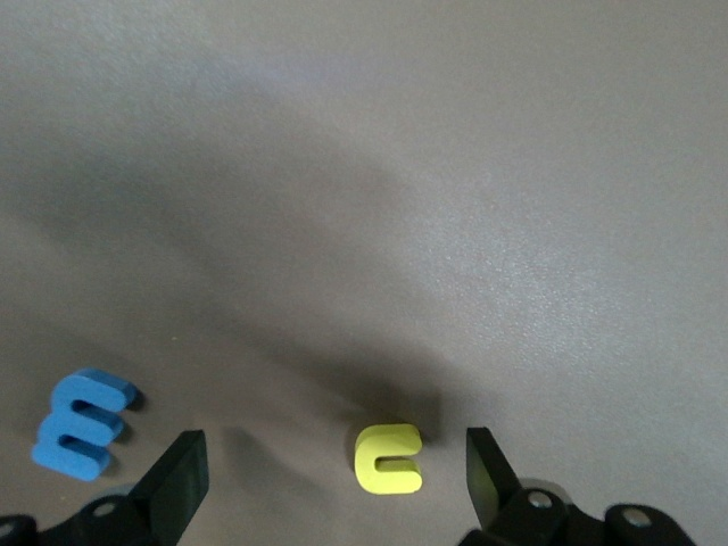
Depth aside, aligning with the small yellow letter near x=367, y=461 needs a move of 1 centimeter to the right and 1 centimeter down.
